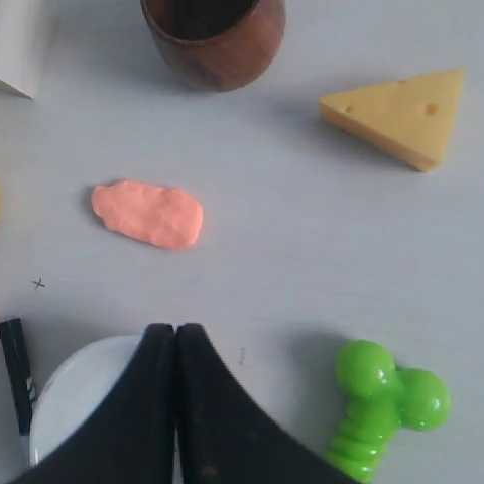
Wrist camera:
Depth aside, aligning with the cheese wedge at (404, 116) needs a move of 121 mm to the right and 34 mm up.
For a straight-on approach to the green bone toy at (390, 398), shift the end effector 113 mm to the right and 102 mm down.
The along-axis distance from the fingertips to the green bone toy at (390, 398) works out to 109 mm.
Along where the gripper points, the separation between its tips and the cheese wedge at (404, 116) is 159 mm.
